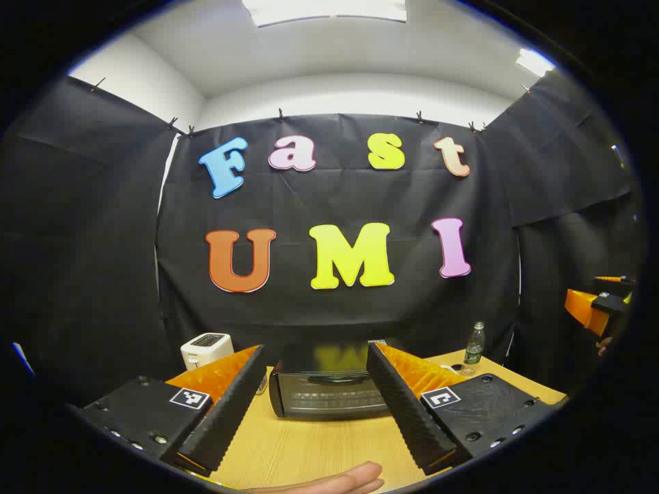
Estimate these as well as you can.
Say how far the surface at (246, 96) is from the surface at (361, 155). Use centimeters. My estimate is 94.8 centimeters.
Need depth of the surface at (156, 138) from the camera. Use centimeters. Approximately 66.1 centimeters.
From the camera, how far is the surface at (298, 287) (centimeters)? Close to 82.5 centimeters.
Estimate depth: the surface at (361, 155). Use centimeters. I'd estimate 93.8 centimeters.
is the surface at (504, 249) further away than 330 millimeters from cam Yes.
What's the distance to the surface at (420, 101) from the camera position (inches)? Roughly 38.1 inches.
